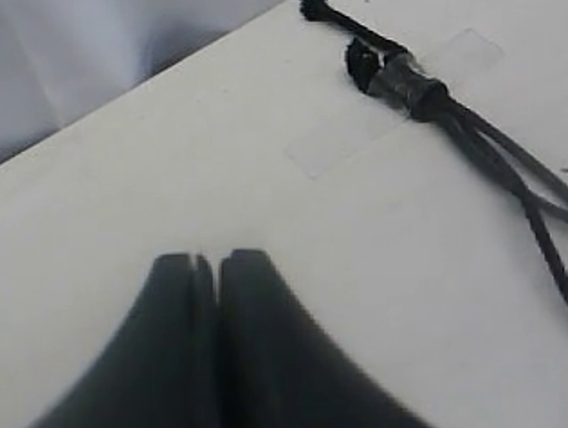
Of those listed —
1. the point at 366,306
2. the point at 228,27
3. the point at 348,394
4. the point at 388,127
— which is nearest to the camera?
the point at 348,394

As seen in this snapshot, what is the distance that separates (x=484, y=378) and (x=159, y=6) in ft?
0.94

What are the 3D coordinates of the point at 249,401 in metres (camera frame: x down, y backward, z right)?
(0.017, -0.084, -0.003)

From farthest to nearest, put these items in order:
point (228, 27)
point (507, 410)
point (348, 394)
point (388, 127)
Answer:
1. point (228, 27)
2. point (388, 127)
3. point (507, 410)
4. point (348, 394)

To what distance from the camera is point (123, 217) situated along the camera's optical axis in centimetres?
50.4

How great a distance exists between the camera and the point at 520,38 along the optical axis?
0.54 meters

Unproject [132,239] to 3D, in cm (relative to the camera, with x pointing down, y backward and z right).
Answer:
(1.4, -49.4, -8.4)

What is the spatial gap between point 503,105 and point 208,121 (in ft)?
0.56

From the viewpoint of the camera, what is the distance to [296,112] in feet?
1.74

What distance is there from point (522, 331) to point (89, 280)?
222 millimetres

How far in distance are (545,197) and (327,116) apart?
12.9 centimetres

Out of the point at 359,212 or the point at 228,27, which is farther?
the point at 228,27

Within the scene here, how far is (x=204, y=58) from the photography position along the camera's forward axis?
0.57m

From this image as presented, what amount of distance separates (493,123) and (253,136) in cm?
13.5

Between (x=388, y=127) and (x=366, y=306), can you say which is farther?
(x=388, y=127)

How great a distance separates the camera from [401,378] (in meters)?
0.43

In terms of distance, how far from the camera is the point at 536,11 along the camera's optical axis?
0.55 metres

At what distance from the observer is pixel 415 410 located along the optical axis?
0.42 metres

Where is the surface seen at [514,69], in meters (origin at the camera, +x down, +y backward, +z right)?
(-0.084, -0.522, 0.133)

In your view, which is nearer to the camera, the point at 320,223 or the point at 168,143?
the point at 320,223

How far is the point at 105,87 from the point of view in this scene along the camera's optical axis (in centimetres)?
55.1

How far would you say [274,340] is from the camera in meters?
0.09

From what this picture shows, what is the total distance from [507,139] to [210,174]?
16.5 centimetres
